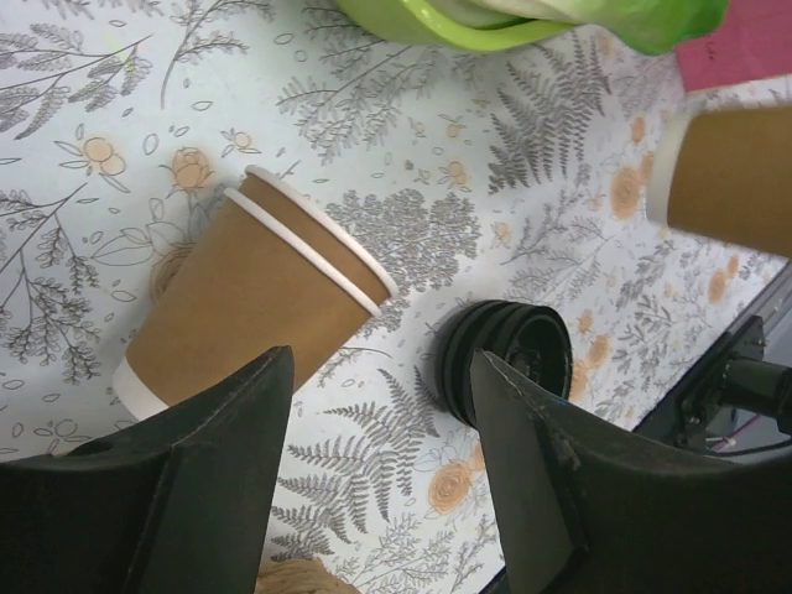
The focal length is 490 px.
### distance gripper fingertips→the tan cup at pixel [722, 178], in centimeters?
19.9 cm

